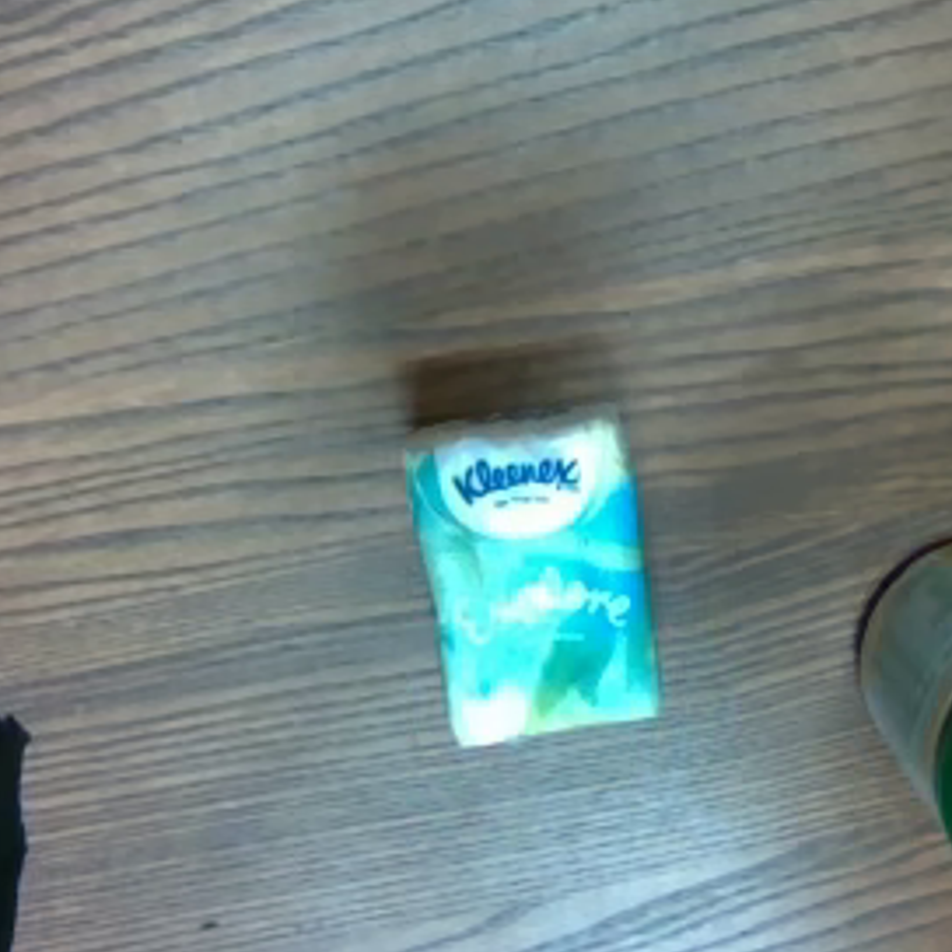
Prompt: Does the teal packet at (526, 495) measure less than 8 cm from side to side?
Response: yes

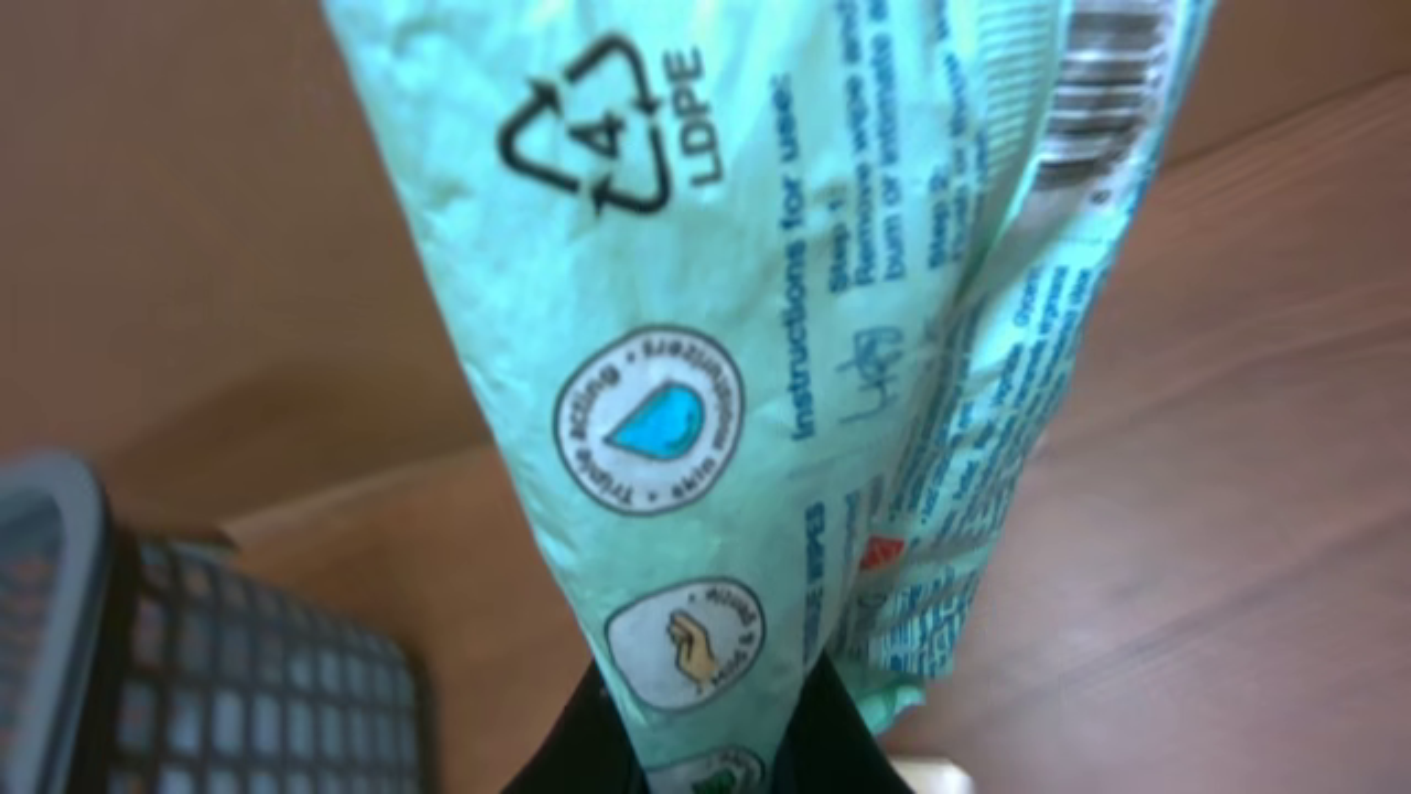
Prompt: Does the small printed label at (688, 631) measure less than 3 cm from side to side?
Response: yes

